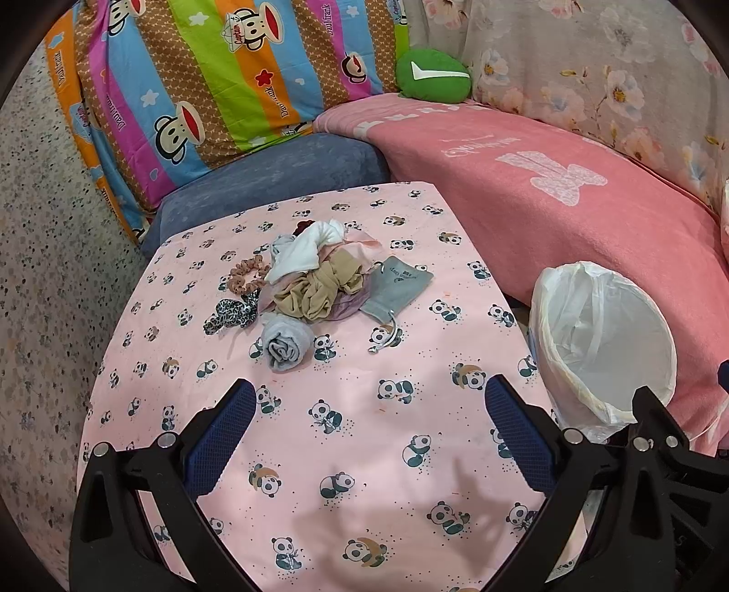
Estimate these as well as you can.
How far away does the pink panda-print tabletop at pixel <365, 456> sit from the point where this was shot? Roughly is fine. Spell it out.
two hundred twenty-four millimetres
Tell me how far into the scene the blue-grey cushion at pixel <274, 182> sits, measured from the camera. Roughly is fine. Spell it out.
six hundred eighty-two millimetres
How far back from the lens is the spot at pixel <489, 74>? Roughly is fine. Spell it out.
eight hundred thirteen millimetres
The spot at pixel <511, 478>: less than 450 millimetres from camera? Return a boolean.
true
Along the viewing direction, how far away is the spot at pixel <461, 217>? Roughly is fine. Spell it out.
five hundred ninety-three millimetres
